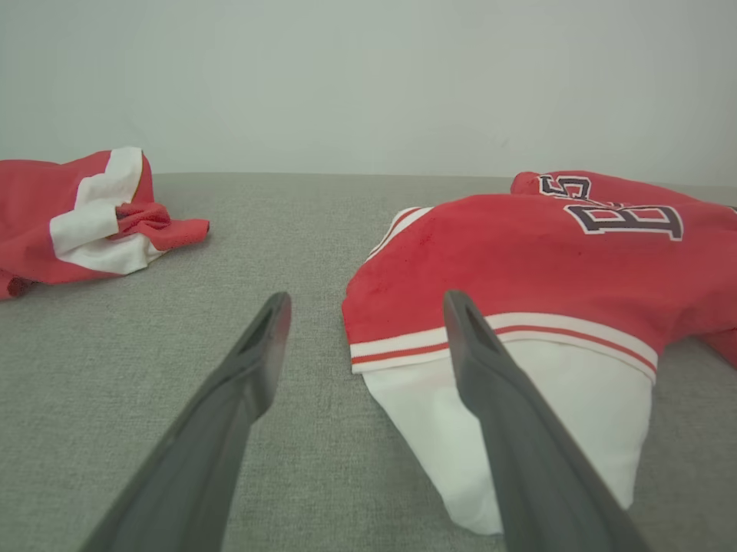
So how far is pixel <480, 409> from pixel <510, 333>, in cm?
11.4 cm
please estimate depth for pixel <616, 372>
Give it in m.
0.169 m
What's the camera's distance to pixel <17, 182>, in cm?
27.4 cm
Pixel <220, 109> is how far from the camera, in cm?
55.2 cm
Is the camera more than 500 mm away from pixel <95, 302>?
nope
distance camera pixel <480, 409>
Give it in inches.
3.2 in
